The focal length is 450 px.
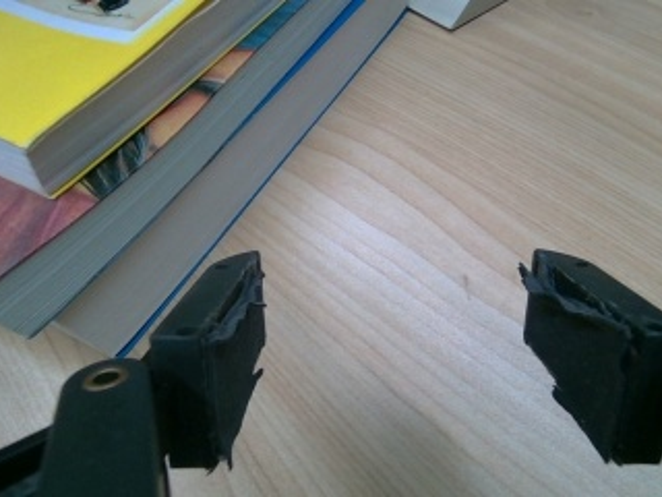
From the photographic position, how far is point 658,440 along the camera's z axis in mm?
67

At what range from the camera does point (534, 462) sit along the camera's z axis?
12.4 cm

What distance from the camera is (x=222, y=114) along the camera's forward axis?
0.144 metres

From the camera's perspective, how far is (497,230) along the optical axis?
0.553ft

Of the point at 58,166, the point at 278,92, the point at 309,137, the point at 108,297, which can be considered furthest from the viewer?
the point at 309,137

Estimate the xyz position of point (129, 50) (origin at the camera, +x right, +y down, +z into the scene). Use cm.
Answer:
(-5.3, -5.2, 12.2)

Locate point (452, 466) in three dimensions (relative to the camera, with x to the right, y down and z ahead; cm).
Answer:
(3.4, 6.1, 12.4)

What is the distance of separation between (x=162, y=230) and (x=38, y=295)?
0.041 metres

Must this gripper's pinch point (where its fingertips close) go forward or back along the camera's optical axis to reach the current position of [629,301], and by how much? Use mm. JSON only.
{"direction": "back", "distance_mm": 41}

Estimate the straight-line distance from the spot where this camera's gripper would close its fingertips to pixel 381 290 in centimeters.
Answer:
4.5

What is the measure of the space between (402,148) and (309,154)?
4.0cm

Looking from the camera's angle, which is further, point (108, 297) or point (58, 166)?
point (108, 297)

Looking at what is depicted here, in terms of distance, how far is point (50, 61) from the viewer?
0.397ft

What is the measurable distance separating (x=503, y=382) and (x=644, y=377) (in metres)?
0.077

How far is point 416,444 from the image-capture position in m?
0.128

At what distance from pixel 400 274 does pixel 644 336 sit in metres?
0.100

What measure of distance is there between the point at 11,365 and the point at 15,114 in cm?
8.2

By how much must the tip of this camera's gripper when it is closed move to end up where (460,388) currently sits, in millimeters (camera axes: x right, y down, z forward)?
(24, 37, 25)

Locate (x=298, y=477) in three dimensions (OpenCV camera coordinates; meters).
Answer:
(-0.009, 0.063, 0.125)

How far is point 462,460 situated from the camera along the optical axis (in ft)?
0.410

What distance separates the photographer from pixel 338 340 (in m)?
0.147

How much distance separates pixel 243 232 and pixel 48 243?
0.074 metres

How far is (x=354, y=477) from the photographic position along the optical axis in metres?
0.124

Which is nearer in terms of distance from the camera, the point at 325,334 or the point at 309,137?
the point at 325,334

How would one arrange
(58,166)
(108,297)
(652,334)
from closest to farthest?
1. (652,334)
2. (58,166)
3. (108,297)

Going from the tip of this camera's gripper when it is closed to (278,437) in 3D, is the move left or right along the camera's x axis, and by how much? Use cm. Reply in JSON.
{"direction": "left", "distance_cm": 3.1}

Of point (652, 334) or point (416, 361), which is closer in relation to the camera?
point (652, 334)
